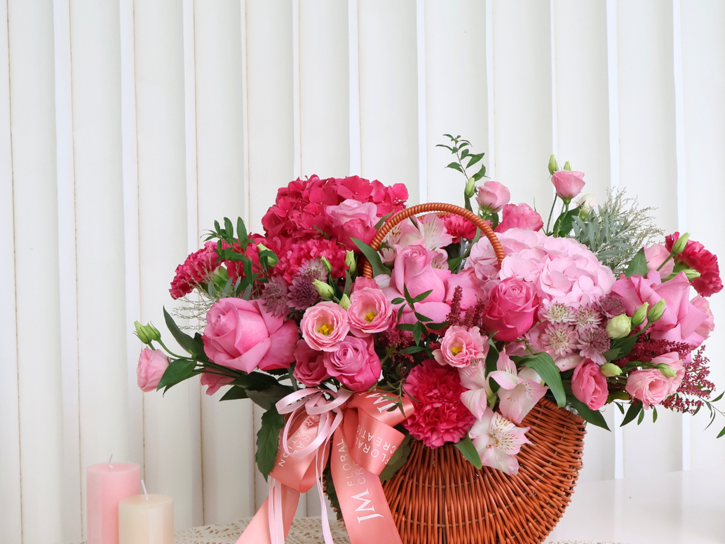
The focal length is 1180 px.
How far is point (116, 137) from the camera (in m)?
1.363
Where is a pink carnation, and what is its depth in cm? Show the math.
Pixel: (437, 405)
Endpoints: (426, 359), (444, 444)
Apparent size = sqrt((444 - 426)^2 + (444 - 359)^2) = 87 px
Physical size: about 7.3 cm
Distance = focal length * physical size / apparent size = 1180 * 7.3 / 87 = 99.0 cm
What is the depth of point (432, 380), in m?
1.006
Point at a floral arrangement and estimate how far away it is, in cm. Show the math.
Pixel: (446, 310)
Endpoints: (136, 327), (711, 314)
Apparent size = sqrt((711 - 136)^2 + (327 - 314)^2) = 575 px
Physical size: about 49.7 cm
Distance = focal length * physical size / apparent size = 1180 * 49.7 / 575 = 102.0 cm
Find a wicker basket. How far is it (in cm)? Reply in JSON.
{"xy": [484, 495], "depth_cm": 106.9}
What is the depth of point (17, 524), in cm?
134.6
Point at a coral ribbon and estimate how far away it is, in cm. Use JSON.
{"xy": [362, 526], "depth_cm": 102.1}
